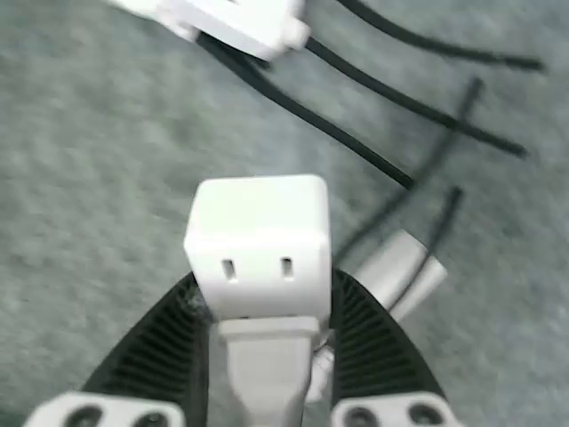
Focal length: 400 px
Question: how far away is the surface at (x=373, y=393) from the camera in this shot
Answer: 8.1 centimetres

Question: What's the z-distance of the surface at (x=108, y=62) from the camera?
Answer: 18.6 centimetres

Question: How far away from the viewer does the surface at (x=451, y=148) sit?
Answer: 21.2 centimetres

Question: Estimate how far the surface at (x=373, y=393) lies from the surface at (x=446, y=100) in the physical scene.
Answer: 16.8 centimetres

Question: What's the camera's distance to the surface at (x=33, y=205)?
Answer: 20.0 centimetres

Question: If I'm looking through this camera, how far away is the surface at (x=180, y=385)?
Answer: 8.3 centimetres

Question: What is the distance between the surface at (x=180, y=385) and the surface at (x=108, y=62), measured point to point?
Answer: 15.9 centimetres

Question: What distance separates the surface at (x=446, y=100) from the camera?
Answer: 20.6 centimetres

